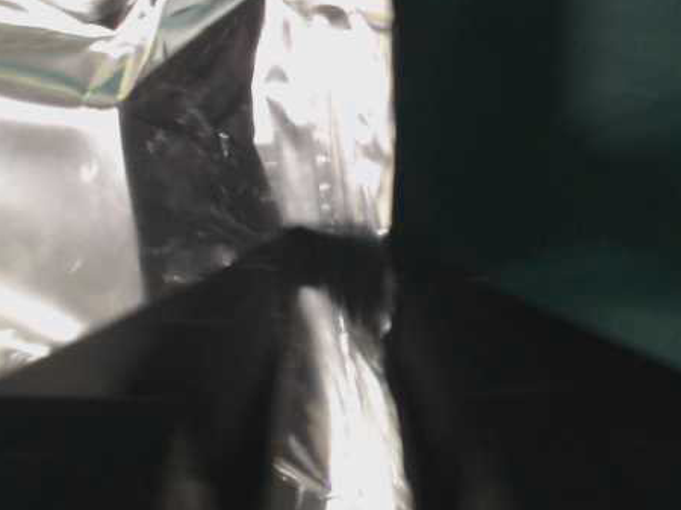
**Taking 9 cm as the threshold, is the spot at (457, 217) beyond it from the camera?**
Yes.

**Need depth of the spot at (660, 127) from the camera. I need it in centimetres. Digits only.**
12.7

**Work out how far the spot at (545, 167) is from the camera's viewpoint. I need it in centimetres. Digits only.**
14.1

**Estimate the camera's range to the spot at (229, 40). I need it in centimetres. Digits only.**
17.0

**How far does the camera sit from the spot at (416, 208), in centimetres? Digits only.**
17.4

**Range to the spot at (445, 152), in centimetres? Digits only.**
15.3

**Find the distance between the spot at (407, 47) and the camera. I need it in centimetres. Digits only.**
16.3

